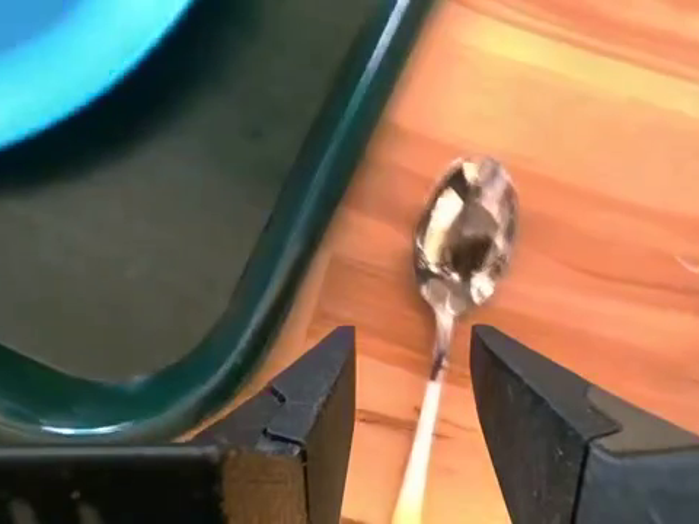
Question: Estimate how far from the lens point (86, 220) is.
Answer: 17.0 cm.

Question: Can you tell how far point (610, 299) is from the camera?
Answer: 16.6 cm.

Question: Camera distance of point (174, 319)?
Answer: 16.8 cm.

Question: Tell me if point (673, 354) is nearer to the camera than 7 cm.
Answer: No.

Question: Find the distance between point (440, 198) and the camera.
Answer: 16.1 cm.

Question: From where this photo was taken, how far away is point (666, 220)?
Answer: 16.6 cm.

